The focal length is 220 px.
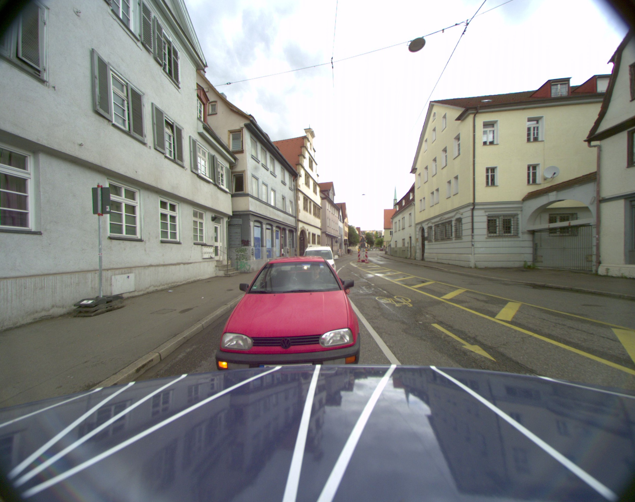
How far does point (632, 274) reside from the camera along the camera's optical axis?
30.4ft

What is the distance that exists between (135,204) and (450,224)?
68.6 ft

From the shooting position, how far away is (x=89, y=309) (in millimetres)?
4955

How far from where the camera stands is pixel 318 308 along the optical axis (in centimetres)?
299

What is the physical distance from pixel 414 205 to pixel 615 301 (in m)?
22.7

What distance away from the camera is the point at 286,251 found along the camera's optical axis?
21.0m

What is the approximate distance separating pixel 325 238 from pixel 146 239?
1219 inches

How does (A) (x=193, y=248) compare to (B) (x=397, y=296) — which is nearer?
(B) (x=397, y=296)

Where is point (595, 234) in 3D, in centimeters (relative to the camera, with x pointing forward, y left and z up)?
(1075, -1335, 90)

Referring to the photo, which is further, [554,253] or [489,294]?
[554,253]

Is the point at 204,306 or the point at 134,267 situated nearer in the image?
the point at 204,306

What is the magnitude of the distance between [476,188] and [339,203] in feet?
130

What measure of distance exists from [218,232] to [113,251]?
22.1 ft

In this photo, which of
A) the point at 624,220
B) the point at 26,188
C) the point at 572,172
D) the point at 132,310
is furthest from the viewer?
the point at 572,172

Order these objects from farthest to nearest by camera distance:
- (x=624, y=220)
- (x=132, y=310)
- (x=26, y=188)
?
1. (x=624, y=220)
2. (x=132, y=310)
3. (x=26, y=188)

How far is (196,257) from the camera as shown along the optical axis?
33.9 ft

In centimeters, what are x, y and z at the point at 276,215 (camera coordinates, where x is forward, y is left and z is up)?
(1855, 354, 315)

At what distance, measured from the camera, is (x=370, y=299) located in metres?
7.31

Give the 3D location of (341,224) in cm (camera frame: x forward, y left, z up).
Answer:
(5358, -537, 702)

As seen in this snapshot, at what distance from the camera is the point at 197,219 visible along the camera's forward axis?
10627 mm

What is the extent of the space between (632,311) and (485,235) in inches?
423

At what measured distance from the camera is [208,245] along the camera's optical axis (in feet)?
37.4

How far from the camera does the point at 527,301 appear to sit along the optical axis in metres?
6.92
